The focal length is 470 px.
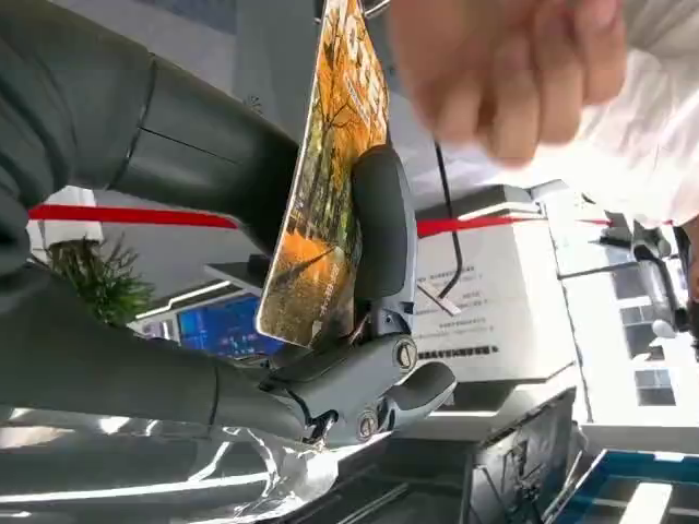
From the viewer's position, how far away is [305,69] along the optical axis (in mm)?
1242

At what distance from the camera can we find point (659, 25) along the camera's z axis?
56.0 centimetres

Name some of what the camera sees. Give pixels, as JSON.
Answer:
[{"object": "card", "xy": [321, 186]}]

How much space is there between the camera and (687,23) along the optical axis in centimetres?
53.7

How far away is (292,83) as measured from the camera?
1225 mm
